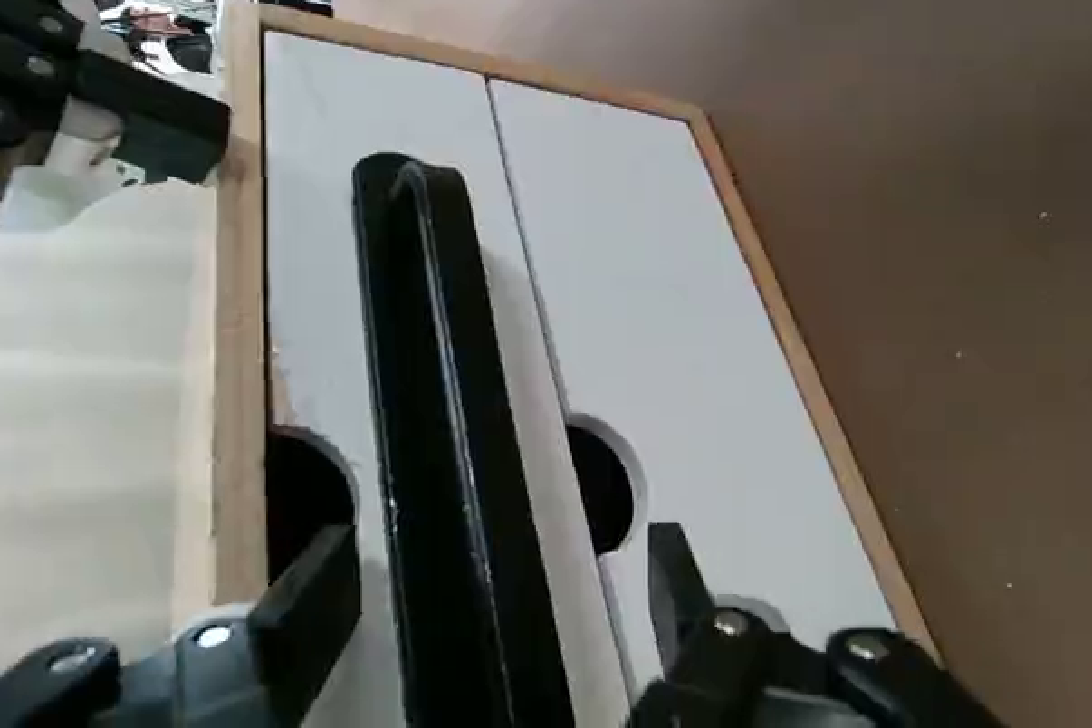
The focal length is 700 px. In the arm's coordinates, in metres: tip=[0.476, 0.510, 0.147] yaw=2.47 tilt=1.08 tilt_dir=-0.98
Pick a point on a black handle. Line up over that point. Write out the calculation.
Black handle: pixel (437, 459)
Going straight down, the gripper lands at: (507, 542)
Error right in the image ≈ -0.016 m
Error up in the image ≈ 0.018 m
Image right, in the arm's axes = (cos(yaw), sin(yaw)) = (cos(2.47), sin(2.47)) = (-0.783, 0.622)
Image up, in the arm's axes = (-sin(yaw), cos(yaw)) = (-0.622, -0.783)
Move = error right × image right + error up × image up = -0.016 × (-0.783, 0.622) + 0.018 × (-0.622, -0.783) = (0.001, -0.024) m
New position = tip + move = (0.476, 0.510) + (0.001, -0.024) = (0.477, 0.486) m
Distance to move = √(0.001² + (-0.024)²) = 0.024 m
Lined up to begin with (within 0.02 m)? 0.024 ≥ 0.02, so no
